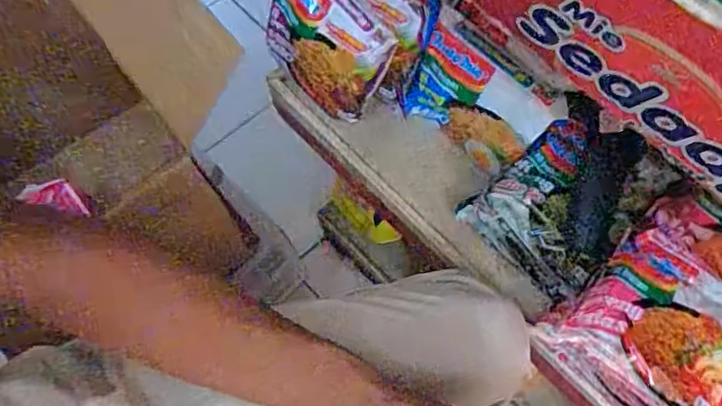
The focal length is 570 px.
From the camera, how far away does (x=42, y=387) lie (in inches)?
17.49

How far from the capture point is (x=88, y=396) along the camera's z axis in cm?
43.5

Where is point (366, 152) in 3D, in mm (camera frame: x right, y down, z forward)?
(8, -55, 611)

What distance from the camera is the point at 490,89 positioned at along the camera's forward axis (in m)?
0.518

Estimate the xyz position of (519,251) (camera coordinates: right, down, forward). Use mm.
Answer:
(149, 45, 523)

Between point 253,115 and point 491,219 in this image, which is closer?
point 491,219

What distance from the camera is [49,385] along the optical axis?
0.447m

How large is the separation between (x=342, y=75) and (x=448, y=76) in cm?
10.3

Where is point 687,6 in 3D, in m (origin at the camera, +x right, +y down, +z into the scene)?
(0.101, -0.061, 0.164)

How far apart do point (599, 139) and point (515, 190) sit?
91 mm

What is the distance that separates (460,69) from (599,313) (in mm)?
252

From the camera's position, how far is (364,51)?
1.755ft

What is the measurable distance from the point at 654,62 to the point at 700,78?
0.057ft

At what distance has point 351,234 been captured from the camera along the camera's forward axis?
1011 mm

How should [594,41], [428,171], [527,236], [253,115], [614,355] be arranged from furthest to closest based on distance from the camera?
[253,115]
[428,171]
[527,236]
[614,355]
[594,41]

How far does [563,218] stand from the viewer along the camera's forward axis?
0.494 m

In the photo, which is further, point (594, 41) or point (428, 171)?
point (428, 171)

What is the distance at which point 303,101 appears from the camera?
2.071ft

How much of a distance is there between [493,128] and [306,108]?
0.678 feet

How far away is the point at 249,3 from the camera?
4.616 feet

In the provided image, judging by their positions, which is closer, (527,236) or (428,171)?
(527,236)

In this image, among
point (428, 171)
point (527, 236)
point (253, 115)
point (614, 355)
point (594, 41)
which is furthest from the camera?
point (253, 115)

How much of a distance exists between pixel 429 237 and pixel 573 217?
5.74 inches
